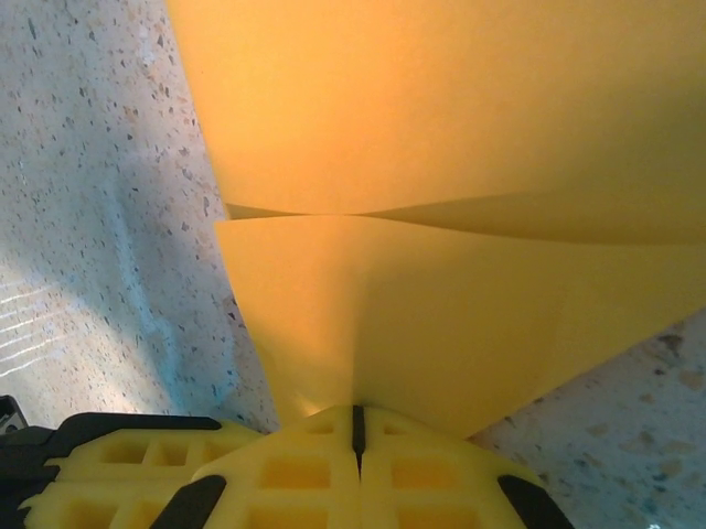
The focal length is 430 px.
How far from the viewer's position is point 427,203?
6.7 cm

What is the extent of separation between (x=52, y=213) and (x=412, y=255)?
17.1cm

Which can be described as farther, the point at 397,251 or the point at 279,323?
the point at 279,323

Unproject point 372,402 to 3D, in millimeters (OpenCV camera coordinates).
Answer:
(4, 27, 88)

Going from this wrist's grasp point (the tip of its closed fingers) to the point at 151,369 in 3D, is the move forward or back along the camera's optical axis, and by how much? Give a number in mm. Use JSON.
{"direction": "forward", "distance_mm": 71}

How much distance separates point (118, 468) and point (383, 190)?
0.290ft

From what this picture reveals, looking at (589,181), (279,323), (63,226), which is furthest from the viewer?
(63,226)

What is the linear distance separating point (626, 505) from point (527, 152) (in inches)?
2.12

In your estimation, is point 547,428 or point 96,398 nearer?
point 547,428

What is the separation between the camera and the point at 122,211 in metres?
0.135

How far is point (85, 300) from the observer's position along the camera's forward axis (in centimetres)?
18.6

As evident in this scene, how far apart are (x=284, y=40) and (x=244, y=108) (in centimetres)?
1.7

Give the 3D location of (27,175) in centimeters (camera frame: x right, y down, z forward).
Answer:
(-13.9, -3.9, 18.1)

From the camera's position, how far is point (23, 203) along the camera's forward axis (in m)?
0.195

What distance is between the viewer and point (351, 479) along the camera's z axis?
0.200ft

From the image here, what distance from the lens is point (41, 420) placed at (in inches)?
14.21

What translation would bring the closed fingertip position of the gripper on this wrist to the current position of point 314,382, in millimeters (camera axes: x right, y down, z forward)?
(-10, -9, 5)

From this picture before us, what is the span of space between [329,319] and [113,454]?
0.226 feet

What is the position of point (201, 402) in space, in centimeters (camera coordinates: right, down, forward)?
(-5.2, 4.5, 14.5)

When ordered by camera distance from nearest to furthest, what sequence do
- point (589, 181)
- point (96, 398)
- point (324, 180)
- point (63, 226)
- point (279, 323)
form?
1. point (589, 181)
2. point (324, 180)
3. point (279, 323)
4. point (63, 226)
5. point (96, 398)

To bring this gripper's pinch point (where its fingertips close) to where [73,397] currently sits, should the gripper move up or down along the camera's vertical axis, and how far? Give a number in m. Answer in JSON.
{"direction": "down", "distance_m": 0.044}

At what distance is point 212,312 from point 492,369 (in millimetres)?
81

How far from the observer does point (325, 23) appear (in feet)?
0.223

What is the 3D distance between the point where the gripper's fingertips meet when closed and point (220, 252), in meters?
0.054

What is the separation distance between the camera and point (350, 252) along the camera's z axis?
0.256 feet

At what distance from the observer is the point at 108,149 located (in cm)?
12.7
